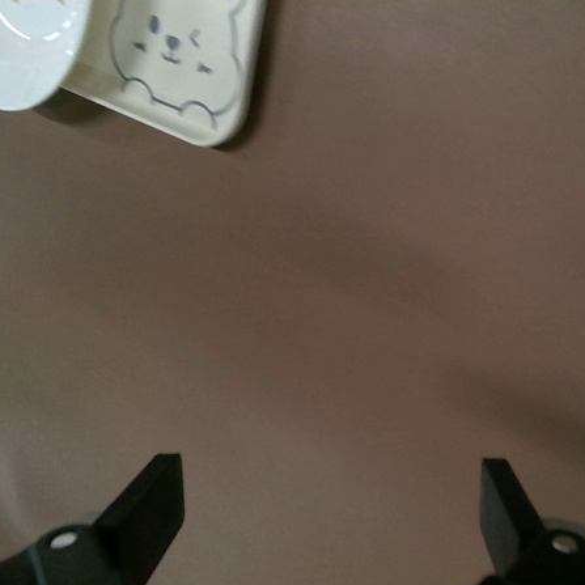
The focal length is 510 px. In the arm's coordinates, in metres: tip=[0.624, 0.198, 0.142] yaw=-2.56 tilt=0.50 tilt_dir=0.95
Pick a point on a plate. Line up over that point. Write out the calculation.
Plate: pixel (16, 20)
Going straight down, the gripper lands at: (460, 327)
Error right in the picture ≈ -0.343 m
Error up in the picture ≈ 0.188 m
Picture right, in the arm's axes = (cos(yaw), sin(yaw)) = (cos(-2.56), sin(-2.56)) = (-0.836, -0.549)
Picture up, in the arm's axes = (-sin(yaw), cos(yaw)) = (0.549, -0.836)
Move = error right × picture right + error up × picture up = -0.343 × (-0.836, -0.549) + 0.188 × (0.549, -0.836) = (0.390, 0.031) m
Goal = tip + move = (0.624, 0.198) + (0.390, 0.031) = (1.014, 0.229) m
Length of the move = √(0.390² + 0.031²) = 0.391 m
Already lined up (within 0.02 m)? 0.391 ≥ 0.02, so no
